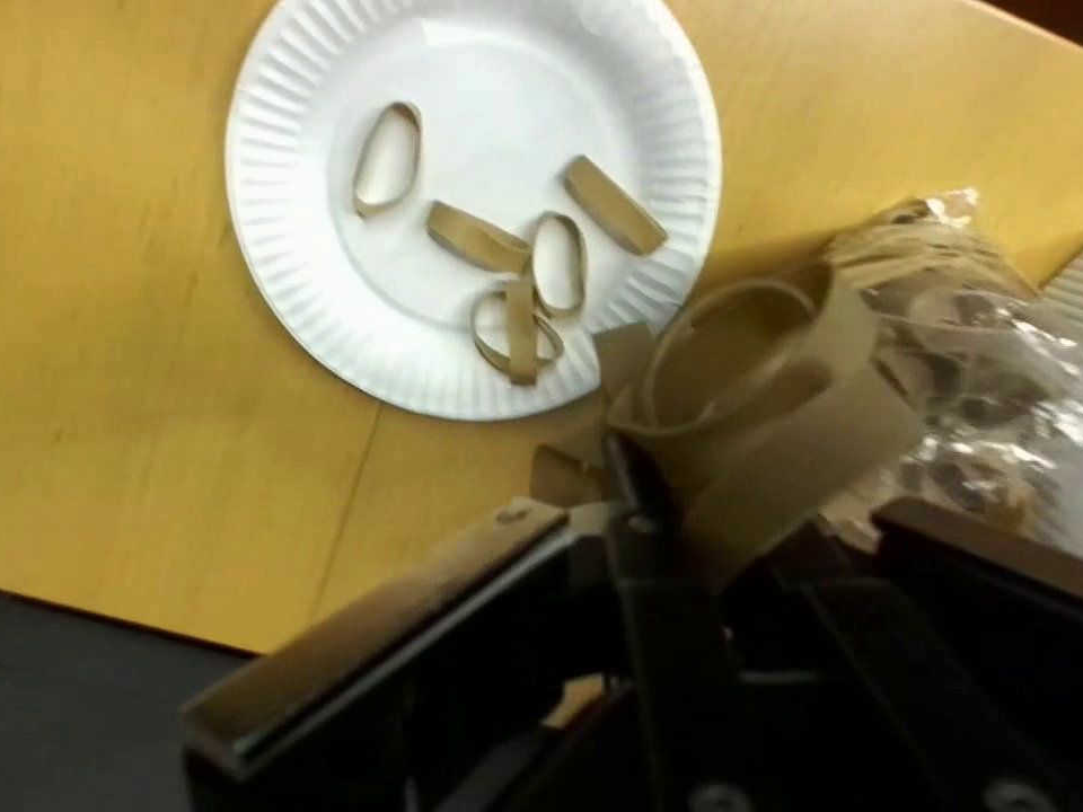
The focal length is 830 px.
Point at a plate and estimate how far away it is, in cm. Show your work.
Pixel: (542, 80)
Opposite edges: (231, 210), (716, 210)
Size in the image = 716 − 231 = 485 px
True size ≈ 22.3 cm
Distance = focal length × true size / size in the image = 830 × 22.3 / 485 = 38.2 cm
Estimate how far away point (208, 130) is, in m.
0.374
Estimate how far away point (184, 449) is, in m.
0.436
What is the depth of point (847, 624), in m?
0.102
